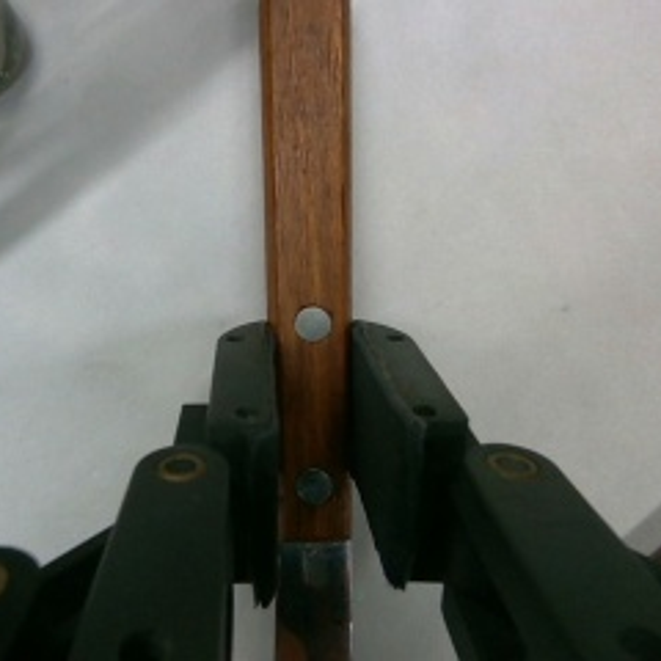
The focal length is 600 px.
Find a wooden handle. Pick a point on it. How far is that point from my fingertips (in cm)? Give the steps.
Where the fingertips would meet: pixel (315, 365), depth ≈ 11.2 cm
Wooden handle: pixel (315, 240), depth ≈ 9.0 cm
Ahead = object depth - fingertip depth = 9.0 - 11.2 = -2.2 cm
Right of the fingertips ≈ -0.2 cm
Down from the fingertips ≈ -2.0 cm
Total distance = √(ahead² + right² + down²) = √((-2.2)² + (-0.2)² + (-2.0)²) = 3.0 cm
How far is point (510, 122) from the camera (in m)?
0.113
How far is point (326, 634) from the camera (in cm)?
9.0
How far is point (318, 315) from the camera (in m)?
0.090
